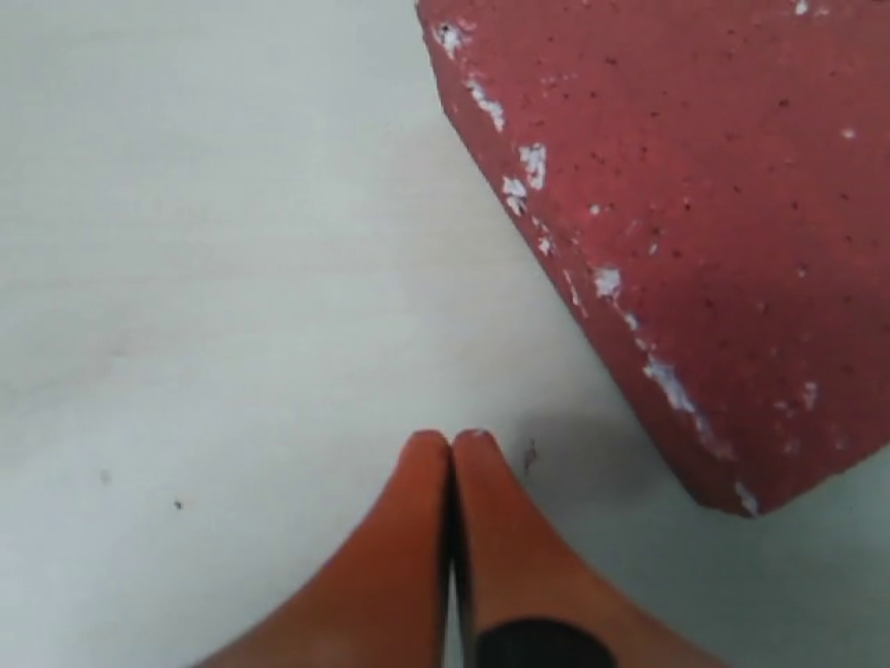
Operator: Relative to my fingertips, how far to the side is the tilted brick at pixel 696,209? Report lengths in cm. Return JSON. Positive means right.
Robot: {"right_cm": 4}
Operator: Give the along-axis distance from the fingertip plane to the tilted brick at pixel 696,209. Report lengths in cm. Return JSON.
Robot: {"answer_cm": 2}
